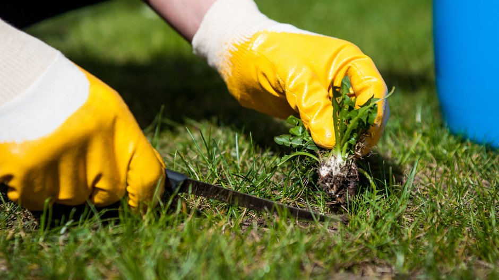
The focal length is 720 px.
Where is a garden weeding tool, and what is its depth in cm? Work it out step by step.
Pixel: (238, 198)
Endpoints: (166, 180), (343, 221)
Size in the image = sqrt((343 - 166)^2 + (221 - 180)^2) = 182 px
Physical size: about 17.6 cm
Depth = focal length * physical size / size in the image = 720 * 17.6 / 182 = 69.6 cm
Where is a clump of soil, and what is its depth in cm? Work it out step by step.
Pixel: (338, 178)
Endpoints: (328, 157), (349, 198)
Size in the image = sqrt((349 - 328)^2 + (198 - 157)^2) = 46 px
Physical size: about 4.5 cm
Depth = focal length * physical size / size in the image = 720 * 4.5 / 46 = 70.4 cm
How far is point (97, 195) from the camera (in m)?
0.668
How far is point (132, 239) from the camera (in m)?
0.649
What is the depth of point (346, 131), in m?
0.691
